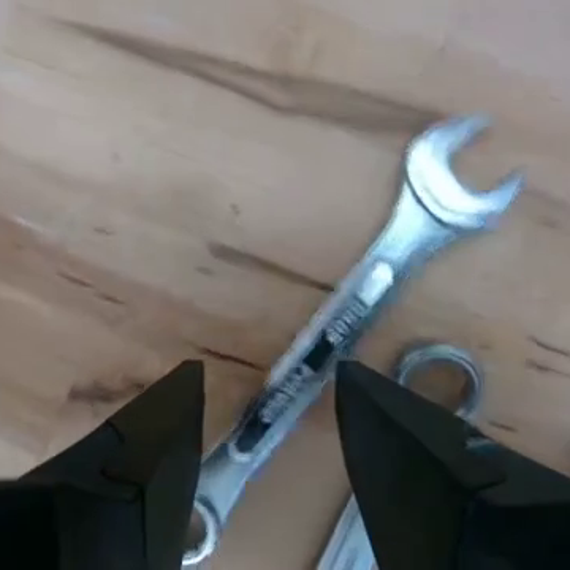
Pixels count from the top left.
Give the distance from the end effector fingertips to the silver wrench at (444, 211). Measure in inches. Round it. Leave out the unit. 2
